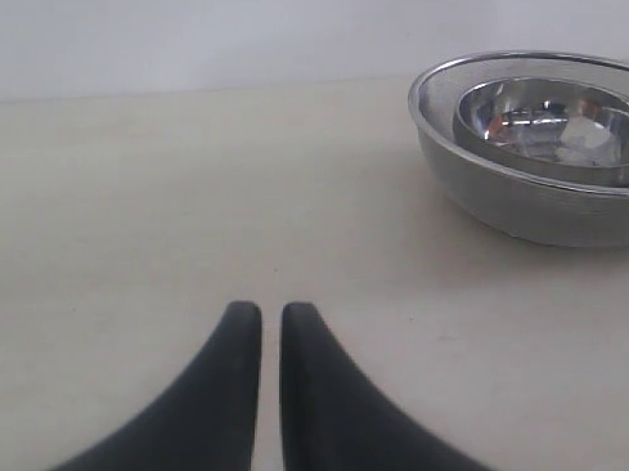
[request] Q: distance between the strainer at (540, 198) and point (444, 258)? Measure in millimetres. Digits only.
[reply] 80
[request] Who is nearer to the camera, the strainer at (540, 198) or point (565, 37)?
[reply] strainer at (540, 198)
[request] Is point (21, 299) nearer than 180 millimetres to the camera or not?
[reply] no
